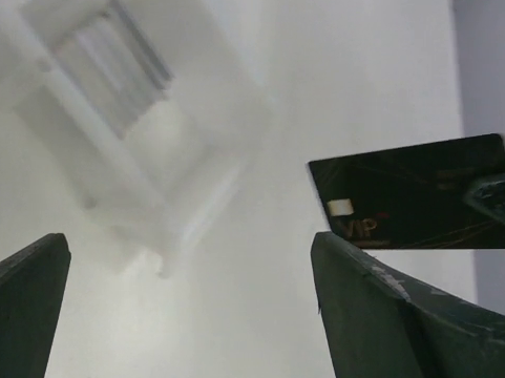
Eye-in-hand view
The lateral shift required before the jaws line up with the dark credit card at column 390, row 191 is 3.6 inches right.
